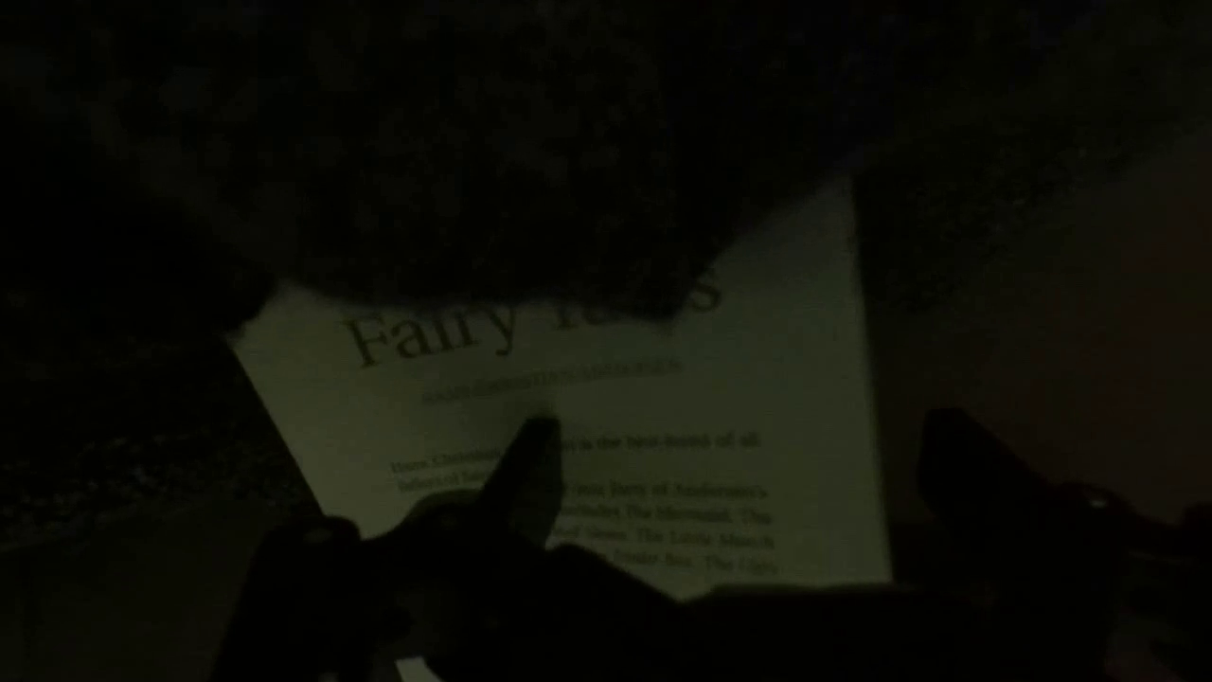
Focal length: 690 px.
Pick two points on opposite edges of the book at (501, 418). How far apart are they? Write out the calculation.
Physical size ≈ 12.6 cm
Opposite edges: (284, 440), (869, 381)
Size in pixels = √((869 − 284)² + (440 − 381)²) = 588 px
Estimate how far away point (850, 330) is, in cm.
12.0
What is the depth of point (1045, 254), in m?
0.171
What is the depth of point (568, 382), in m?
0.140
